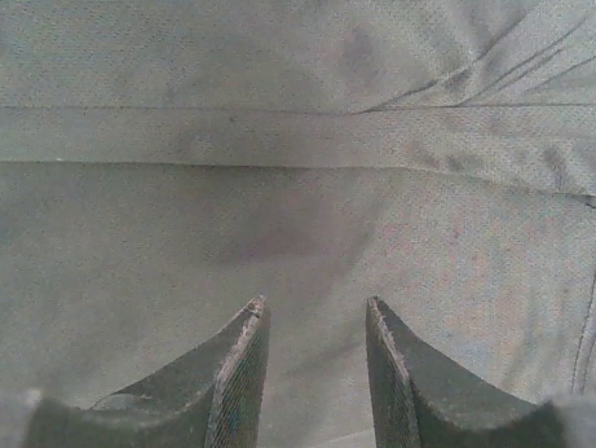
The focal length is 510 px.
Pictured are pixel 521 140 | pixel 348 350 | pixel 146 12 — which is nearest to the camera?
pixel 146 12

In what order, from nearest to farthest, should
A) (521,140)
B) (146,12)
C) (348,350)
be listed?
1. (146,12)
2. (521,140)
3. (348,350)

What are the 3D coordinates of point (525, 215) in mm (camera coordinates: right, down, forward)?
(84, -3, 184)

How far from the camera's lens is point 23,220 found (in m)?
0.173

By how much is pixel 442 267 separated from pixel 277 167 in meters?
0.073

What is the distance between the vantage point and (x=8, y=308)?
18.4 cm

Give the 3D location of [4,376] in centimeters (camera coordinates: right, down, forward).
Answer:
(-11.1, 5.8, 19.4)

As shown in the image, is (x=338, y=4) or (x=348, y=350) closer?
(x=338, y=4)

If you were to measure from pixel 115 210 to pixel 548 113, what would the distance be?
0.494 ft

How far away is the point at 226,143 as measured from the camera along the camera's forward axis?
0.168 m

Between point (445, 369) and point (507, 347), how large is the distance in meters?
0.132

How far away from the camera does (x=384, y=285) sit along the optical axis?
19.1cm

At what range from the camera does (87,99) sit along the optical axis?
6.32 inches

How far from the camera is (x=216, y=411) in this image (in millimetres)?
76

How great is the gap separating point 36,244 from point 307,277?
0.308 ft

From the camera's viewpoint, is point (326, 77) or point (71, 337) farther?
point (71, 337)

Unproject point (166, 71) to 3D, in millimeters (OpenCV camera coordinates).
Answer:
(-40, -46, 159)

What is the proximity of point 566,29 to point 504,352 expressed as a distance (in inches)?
4.91

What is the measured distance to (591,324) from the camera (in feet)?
0.666

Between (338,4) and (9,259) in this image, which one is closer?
(338,4)

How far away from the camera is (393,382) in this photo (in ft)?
0.287

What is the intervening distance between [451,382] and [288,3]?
120 millimetres

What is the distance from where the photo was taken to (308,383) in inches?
8.07
